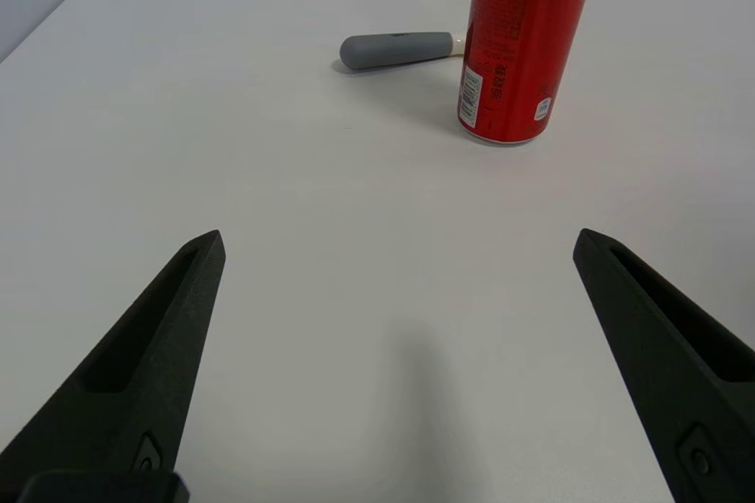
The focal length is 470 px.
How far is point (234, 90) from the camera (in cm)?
33.7
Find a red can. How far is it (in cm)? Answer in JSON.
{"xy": [522, 29], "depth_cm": 23.0}
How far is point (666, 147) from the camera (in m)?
0.281
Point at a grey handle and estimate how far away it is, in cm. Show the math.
Location: (371, 51)
Endpoints: (339, 54), (453, 42)
Size in pixels = √((453 − 339)² + (54 − 42)²) = 115 px
Actual size ≈ 8.8 cm
Depth = focal length × actual size ÷ size in pixels = 470 × 8.8 ÷ 115 = 36.0 cm
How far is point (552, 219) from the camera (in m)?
0.240
